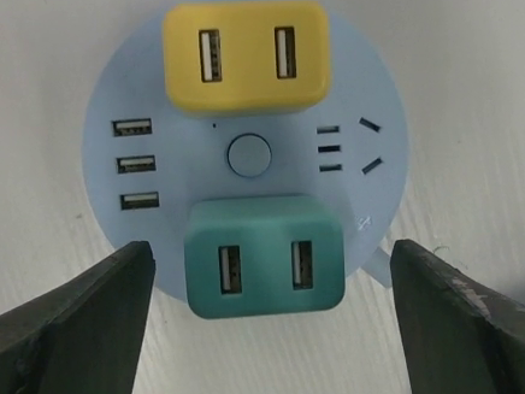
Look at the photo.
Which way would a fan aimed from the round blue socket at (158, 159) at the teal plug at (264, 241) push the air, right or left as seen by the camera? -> right
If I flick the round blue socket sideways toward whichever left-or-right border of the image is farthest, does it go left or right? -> right
